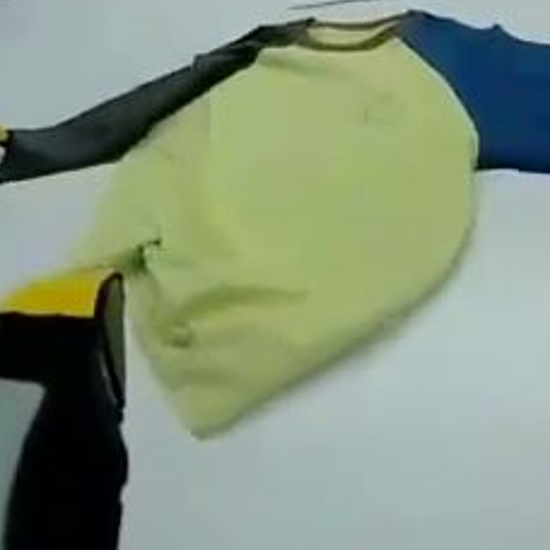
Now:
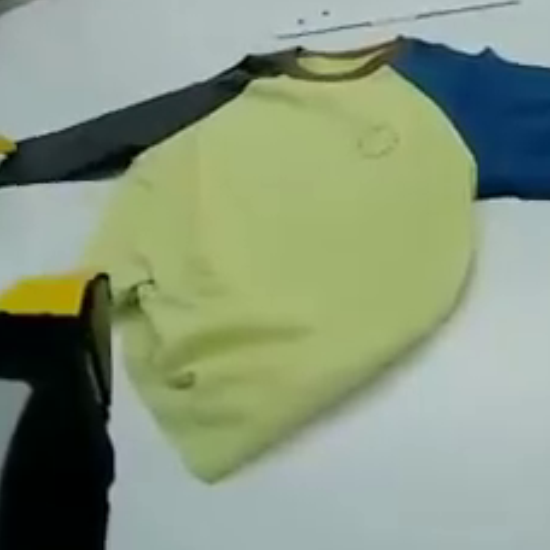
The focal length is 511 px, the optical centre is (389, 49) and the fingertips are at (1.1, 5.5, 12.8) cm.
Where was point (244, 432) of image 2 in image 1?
[240, 389]
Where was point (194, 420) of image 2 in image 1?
[191, 377]
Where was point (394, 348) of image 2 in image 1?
[389, 312]
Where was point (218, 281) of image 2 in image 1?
[221, 243]
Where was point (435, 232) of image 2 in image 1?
[434, 202]
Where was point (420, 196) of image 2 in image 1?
[422, 166]
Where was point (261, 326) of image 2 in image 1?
[261, 288]
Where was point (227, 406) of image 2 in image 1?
[225, 364]
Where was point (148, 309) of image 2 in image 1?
[152, 269]
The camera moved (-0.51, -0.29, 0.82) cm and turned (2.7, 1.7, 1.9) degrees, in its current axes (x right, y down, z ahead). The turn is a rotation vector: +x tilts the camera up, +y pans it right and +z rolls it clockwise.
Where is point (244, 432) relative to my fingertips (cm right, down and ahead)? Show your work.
In image 1: (240, 389)
Lens distortion: too large to triangulate
Depth by eye: about 20.7 cm
Right of the camera: about -7.7 cm
Down from the camera: about 20.3 cm
Offset = (right, down, depth) - fingertips = (-7.7, 20.3, 20.7) - (1.1, 5.5, 12.8) = (-8.8, 14.8, 7.9) cm
Would closing now pinch that exact spot? no
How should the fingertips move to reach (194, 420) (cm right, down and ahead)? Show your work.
In image 1: (191, 377)
Lens distortion: too large to triangulate
Depth by eye: about 21.7 cm
Right of the camera: about -11.1 cm
Down from the camera: about 21.0 cm
Offset = (right, down, depth) - fingertips = (-11.1, 21.0, 21.7) - (1.1, 5.5, 12.8) = (-12.2, 15.5, 8.9) cm
Would closing now pinch that exact spot? no
